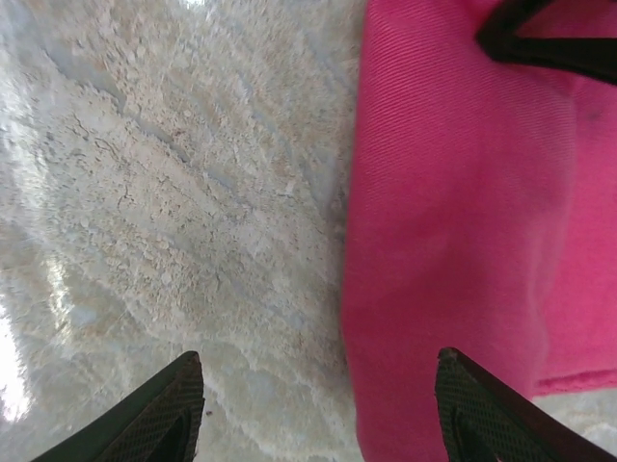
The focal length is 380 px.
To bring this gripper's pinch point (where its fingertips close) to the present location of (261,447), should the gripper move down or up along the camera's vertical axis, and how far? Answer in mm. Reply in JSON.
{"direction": "down", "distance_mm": 60}

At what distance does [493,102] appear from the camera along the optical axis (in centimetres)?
15.7

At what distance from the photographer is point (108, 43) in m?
0.120

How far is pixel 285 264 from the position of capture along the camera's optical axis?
156 mm

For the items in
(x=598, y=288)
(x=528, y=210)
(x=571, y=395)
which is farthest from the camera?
(x=571, y=395)

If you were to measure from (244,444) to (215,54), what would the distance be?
0.157 m

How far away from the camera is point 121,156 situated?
127 mm

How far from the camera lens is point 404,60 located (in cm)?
14.3

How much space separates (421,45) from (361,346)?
0.119m

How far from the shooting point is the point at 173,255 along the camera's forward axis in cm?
13.8

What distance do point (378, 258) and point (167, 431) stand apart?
9.9 centimetres

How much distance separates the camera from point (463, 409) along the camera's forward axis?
0.256 ft

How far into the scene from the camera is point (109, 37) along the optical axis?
4.73 inches

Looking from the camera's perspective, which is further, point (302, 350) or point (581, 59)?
point (302, 350)

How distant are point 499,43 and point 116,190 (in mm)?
154

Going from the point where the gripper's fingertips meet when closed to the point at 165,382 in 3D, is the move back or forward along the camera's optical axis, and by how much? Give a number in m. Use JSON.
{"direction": "back", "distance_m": 0.020}

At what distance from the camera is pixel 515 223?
14.7 centimetres

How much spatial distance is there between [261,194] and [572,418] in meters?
0.264

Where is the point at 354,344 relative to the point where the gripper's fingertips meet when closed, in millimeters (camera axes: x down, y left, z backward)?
(10, -15, -57)

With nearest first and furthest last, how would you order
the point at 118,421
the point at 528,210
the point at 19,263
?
the point at 118,421 < the point at 19,263 < the point at 528,210

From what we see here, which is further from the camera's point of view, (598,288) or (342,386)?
(598,288)

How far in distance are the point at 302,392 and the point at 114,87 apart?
0.463 feet

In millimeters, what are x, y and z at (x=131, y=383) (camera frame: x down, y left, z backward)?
(56, 67, -140)

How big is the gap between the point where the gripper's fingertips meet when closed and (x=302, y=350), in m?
0.073

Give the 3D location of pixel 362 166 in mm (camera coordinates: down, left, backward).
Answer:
(-26, -19, -148)

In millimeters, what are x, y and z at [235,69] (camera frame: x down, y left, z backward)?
(-59, 28, -136)
